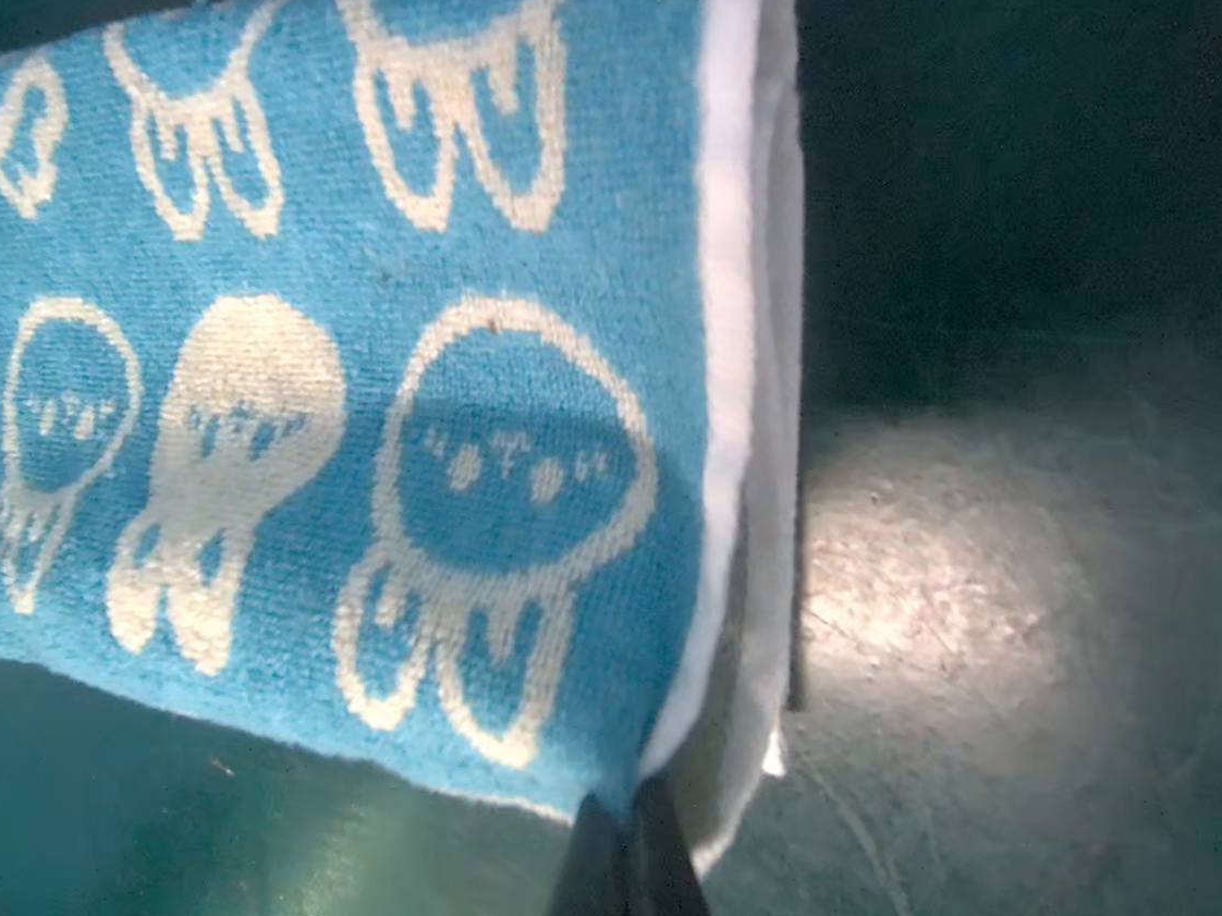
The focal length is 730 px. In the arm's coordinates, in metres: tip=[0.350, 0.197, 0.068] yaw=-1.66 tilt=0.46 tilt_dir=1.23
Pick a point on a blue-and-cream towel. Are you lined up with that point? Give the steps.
Blue-and-cream towel: at (280, 320)
Spot straight below the gripper: (718, 605)
Gap right in the image ≈ -0.073 m
Gap up in the image ≈ 0.052 m
Image right, in the arm's axes = (cos(yaw), sin(yaw)) = (cos(-1.66), sin(-1.66)) = (-0.089, -0.996)
Image up, in the arm's axes = (-sin(yaw), cos(yaw)) = (0.996, -0.089)
Move = gap right × image right + gap up × image up = -0.073 × (-0.089, -0.996) + 0.052 × (0.996, -0.089) = (0.058, 0.068) m
Target = tip + move = (0.350, 0.197) + (0.058, 0.068) = (0.408, 0.265) m
Length of the move = √(0.058² + 0.068²) = 0.089 m
Lined up (within 0.02 m)? 0.089 ≥ 0.02, so no
